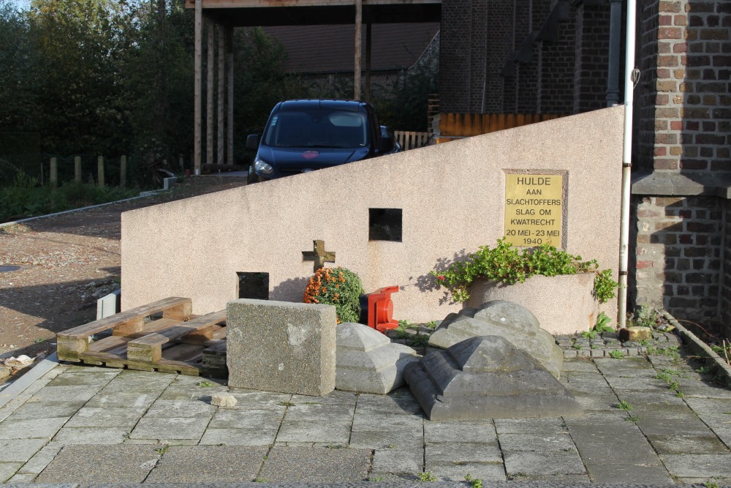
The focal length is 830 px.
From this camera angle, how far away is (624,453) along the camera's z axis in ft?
16.5

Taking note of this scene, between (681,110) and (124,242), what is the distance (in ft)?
19.7

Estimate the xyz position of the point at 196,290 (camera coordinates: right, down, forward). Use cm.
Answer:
(-178, 49, 877)

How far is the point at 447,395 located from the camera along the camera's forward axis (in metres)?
5.77

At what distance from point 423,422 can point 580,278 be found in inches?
118

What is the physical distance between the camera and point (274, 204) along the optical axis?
8539mm

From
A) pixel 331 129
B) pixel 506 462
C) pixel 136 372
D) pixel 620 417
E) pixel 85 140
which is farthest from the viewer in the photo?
pixel 85 140

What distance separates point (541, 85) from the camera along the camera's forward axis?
54.2 ft

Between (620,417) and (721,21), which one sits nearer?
(620,417)

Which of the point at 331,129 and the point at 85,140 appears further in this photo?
the point at 85,140

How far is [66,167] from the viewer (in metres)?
32.9

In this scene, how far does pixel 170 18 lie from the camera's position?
3828cm

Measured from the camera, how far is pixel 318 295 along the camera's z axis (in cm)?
812

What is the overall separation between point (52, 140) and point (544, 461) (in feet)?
111

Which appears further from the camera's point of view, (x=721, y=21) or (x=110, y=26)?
(x=110, y=26)

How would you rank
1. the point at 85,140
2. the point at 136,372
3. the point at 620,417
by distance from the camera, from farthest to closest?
the point at 85,140 > the point at 136,372 > the point at 620,417

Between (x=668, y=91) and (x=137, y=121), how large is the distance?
2600cm

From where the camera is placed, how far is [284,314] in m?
6.31

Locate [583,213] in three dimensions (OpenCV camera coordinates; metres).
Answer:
(2.16, -0.30, 8.27)

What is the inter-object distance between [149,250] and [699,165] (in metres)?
5.83

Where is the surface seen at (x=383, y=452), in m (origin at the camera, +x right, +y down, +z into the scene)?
(0.11, 1.27, 5.09)

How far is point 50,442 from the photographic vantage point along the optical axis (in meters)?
5.27

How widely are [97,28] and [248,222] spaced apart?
103 ft
